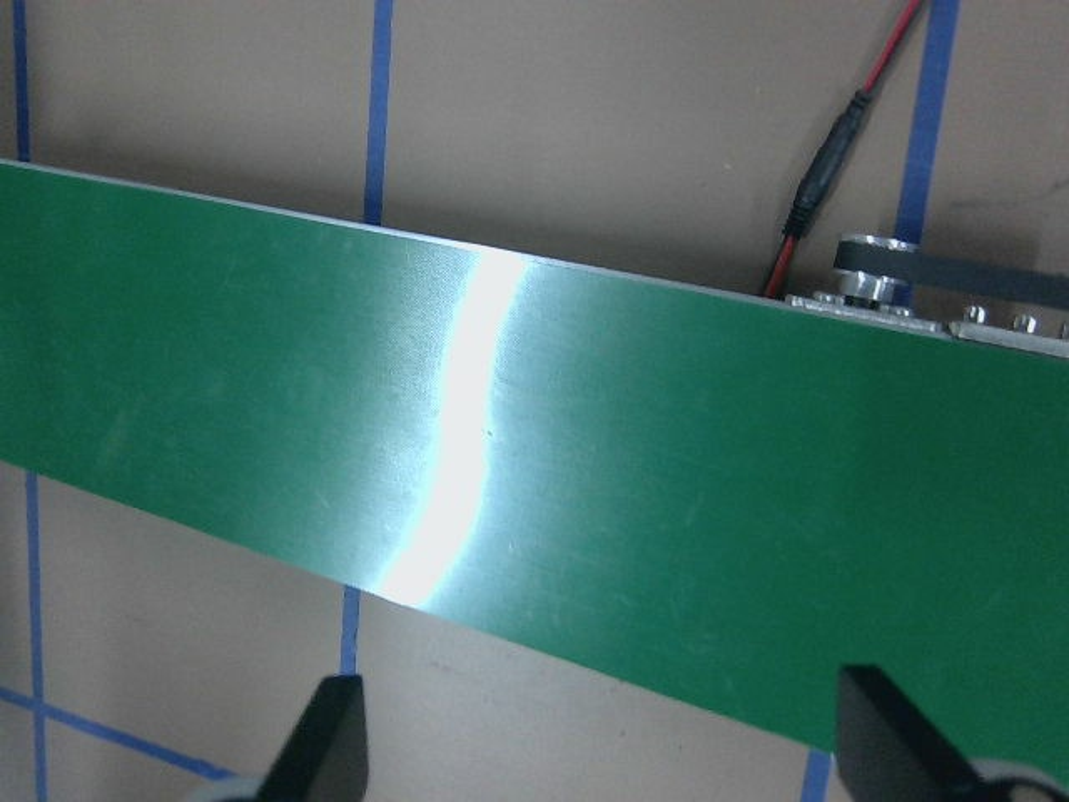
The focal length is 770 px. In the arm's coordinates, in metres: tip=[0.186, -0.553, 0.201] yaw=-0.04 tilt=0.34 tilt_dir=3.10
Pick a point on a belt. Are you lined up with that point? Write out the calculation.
Belt: pixel (633, 503)
Spot straight below the gripper: (690, 533)
Gap right in the image ≈ -0.021 m
Gap up in the image ≈ 0.010 m
Image right, in the arm's axes = (cos(yaw), sin(yaw)) = (cos(-0.04), sin(-0.04)) = (0.999, -0.040)
Image up, in the arm's axes = (-sin(yaw), cos(yaw)) = (0.040, 0.999)
Move = gap right × image right + gap up × image up = -0.021 × (0.999, -0.040) + 0.010 × (0.040, 0.999) = (-0.021, 0.011) m
Target = tip + move = (0.186, -0.553) + (-0.021, 0.011) = (0.165, -0.542) m
Distance to move = √((-0.021)² + 0.011²) = 0.024 m
Lined up (within 0.02 m)? 0.024 ≥ 0.02, so no
